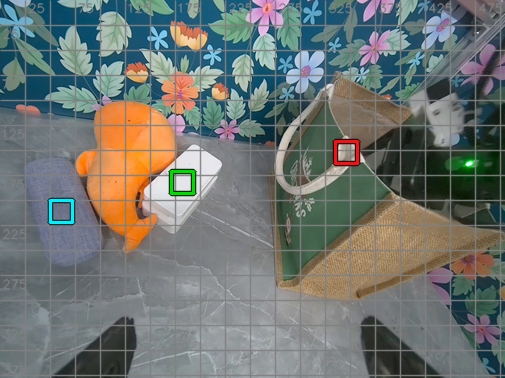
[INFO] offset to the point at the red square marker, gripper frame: right: 4.3 inches, then up: 0.5 inches, then forward: 7.6 inches
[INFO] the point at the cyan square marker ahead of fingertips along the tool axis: 7.4 inches
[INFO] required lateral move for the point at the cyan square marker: left
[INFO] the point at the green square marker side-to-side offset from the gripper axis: left: 4.3 inches
